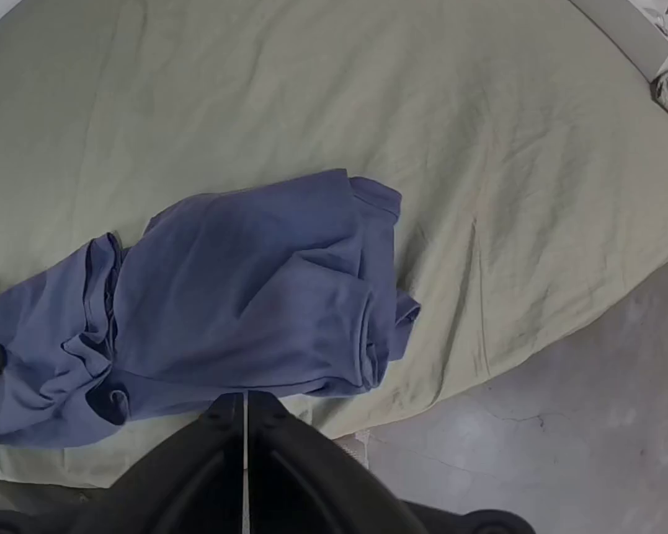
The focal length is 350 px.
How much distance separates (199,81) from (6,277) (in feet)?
1.020

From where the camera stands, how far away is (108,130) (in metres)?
0.304

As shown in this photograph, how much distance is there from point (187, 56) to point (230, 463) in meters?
0.399

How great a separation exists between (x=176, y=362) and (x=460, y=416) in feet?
1.955

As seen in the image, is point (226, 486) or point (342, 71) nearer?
point (226, 486)

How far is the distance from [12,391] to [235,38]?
42.4 centimetres

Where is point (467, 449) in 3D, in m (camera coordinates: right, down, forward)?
(0.279, 0.349, 0.615)

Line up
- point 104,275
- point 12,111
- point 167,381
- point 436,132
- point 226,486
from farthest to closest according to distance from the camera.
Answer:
point 12,111
point 436,132
point 104,275
point 167,381
point 226,486

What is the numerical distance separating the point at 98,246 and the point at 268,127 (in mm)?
182

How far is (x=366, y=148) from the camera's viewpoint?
10.75 inches

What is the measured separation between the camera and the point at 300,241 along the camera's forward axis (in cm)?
20.8

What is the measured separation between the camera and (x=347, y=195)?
21.8cm

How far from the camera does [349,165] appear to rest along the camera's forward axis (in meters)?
0.270

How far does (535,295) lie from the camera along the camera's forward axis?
0.235 m

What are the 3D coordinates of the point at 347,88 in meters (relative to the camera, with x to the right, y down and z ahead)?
(0.018, -0.157, 0.290)

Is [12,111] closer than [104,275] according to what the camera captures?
No

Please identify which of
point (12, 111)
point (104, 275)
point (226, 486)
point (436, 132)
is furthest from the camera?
point (12, 111)

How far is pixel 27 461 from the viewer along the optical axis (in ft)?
0.724

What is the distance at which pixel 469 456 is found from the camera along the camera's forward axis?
2.006ft

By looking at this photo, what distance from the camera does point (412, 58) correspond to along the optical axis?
0.964 ft

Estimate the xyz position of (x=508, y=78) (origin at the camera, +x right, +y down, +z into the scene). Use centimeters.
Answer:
(17.4, -16.9, 28.1)

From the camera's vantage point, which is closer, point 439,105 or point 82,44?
point 439,105

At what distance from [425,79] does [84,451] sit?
44.7 centimetres
